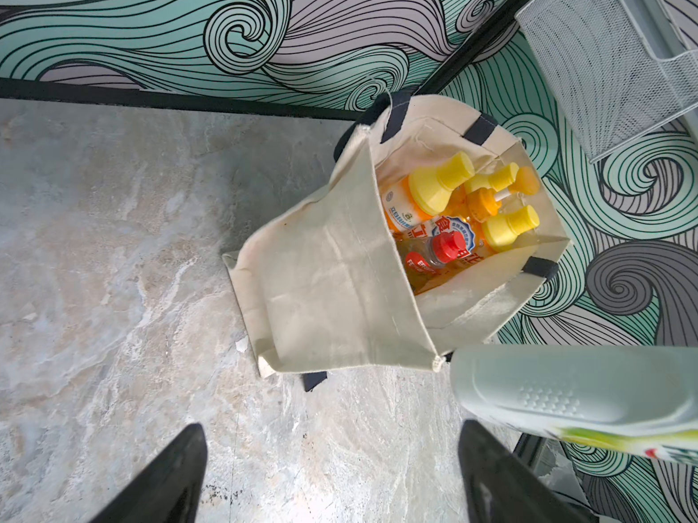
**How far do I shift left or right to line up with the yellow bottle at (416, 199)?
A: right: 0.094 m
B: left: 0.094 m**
A

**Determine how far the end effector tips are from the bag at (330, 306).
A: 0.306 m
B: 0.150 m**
B

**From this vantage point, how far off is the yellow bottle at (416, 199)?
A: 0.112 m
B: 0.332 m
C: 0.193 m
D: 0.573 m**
B

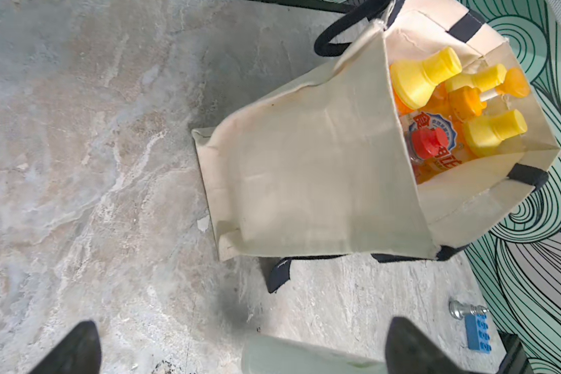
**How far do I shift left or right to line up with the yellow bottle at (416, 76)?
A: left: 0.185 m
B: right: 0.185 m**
B

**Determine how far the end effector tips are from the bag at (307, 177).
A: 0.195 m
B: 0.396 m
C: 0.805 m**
A

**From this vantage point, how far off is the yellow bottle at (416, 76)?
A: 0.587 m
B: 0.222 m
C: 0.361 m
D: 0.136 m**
C

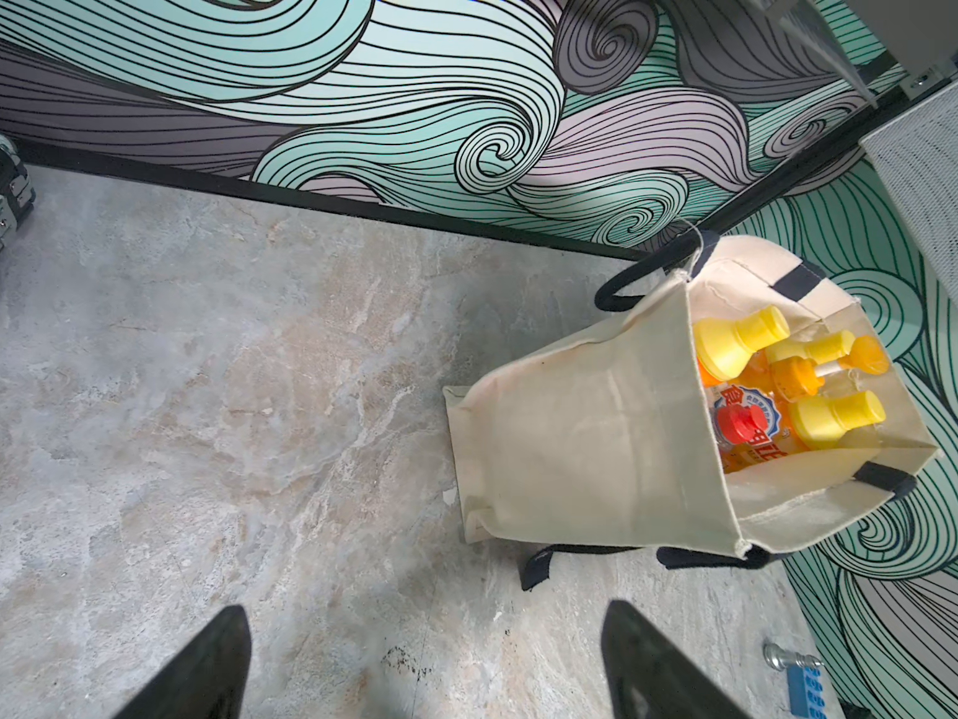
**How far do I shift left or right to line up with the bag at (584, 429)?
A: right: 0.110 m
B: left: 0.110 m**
A

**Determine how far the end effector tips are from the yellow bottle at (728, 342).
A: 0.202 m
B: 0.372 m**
B

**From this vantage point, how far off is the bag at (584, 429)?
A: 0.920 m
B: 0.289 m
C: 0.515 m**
B

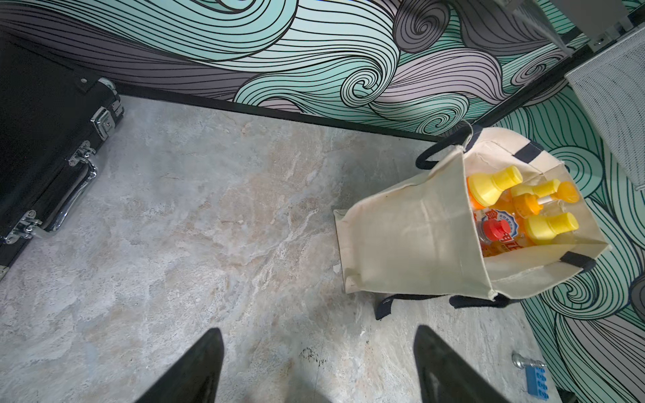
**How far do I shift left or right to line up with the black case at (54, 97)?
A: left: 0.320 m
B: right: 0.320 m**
A

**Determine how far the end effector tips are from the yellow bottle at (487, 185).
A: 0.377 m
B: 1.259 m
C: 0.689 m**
A

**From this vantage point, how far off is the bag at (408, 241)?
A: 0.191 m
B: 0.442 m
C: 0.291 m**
C

